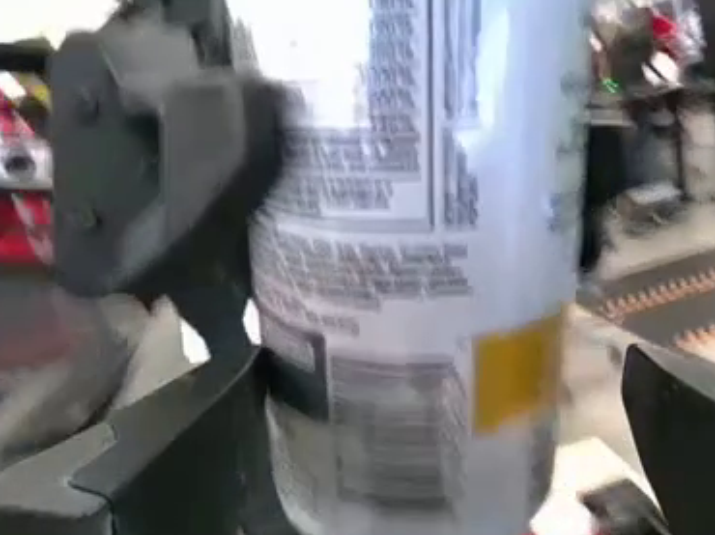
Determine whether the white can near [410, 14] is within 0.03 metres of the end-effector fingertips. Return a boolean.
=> False
